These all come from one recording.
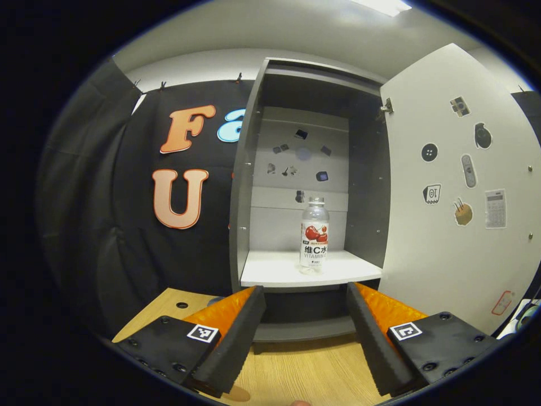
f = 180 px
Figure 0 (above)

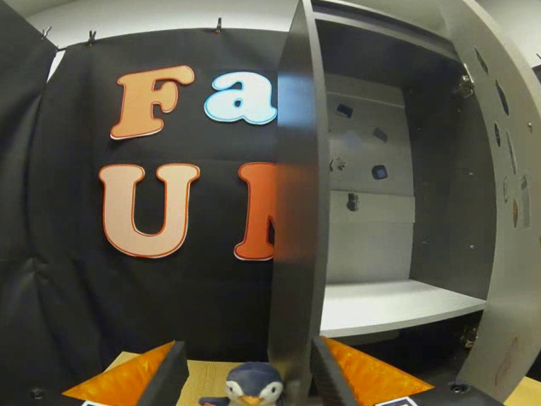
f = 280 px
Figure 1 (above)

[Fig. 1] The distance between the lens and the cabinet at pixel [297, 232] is 0.402 metres.
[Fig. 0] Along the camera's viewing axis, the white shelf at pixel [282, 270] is 0.426 metres out.
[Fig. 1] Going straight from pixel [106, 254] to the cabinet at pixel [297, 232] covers 0.621 metres.
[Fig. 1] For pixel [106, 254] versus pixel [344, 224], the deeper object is pixel [106, 254].
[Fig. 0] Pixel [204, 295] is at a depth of 0.771 metres.
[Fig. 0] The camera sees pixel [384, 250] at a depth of 0.389 metres.
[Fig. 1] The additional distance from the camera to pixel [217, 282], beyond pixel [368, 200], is 0.098 metres.
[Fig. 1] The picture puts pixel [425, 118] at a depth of 0.583 metres.
